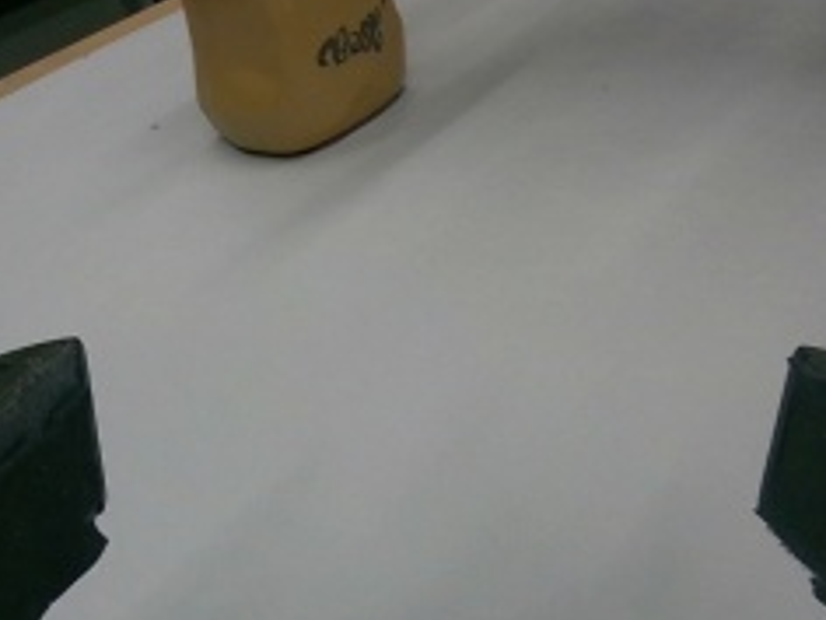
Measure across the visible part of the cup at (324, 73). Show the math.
Actual size: about 8.1 cm
Opposite edges: (194, 73), (404, 73)
Size in pixels = 404 - 194 = 210 px
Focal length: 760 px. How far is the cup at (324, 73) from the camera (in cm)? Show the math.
Distance from the camera = focal length * actual size / size in pixels = 760 * 8.1 / 210 = 29.3 cm
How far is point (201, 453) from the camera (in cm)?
18.9
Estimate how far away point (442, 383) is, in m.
0.19
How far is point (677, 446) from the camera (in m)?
0.17
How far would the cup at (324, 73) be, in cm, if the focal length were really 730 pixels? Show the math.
Distance from the camera = focal length * actual size / size in pixels = 730 * 8.1 / 210 = 28.2 cm
